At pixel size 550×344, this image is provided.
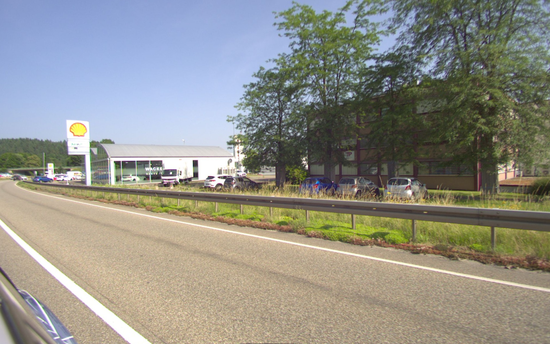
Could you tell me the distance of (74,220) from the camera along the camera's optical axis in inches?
397

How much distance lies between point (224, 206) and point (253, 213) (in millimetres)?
2072

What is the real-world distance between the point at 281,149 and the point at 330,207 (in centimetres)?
2169

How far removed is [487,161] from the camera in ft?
60.2

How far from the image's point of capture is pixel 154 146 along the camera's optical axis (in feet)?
170

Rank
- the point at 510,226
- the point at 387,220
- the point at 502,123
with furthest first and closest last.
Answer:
the point at 502,123 > the point at 387,220 > the point at 510,226

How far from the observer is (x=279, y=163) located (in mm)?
27781

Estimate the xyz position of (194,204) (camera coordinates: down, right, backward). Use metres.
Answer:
(1.29, -3.01, -11.25)

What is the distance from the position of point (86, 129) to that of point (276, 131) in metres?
20.1

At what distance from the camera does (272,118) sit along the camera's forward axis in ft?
111

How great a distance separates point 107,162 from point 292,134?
30.9 metres

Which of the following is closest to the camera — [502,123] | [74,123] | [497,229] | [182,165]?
[497,229]

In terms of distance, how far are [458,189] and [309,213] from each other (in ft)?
78.6

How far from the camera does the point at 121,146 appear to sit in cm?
4705

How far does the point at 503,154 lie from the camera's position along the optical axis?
16.1 m

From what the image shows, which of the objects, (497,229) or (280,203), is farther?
(280,203)

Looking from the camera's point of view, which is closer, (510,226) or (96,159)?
(510,226)

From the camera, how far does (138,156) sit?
43.8 m

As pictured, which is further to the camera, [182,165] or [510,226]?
[182,165]

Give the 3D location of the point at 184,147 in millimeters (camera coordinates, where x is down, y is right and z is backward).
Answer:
(-4223, -16103, -53578)

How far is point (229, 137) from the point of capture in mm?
27577

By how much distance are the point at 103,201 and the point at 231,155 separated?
126 feet

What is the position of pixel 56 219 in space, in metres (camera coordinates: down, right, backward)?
(1.69, -7.65, -10.19)
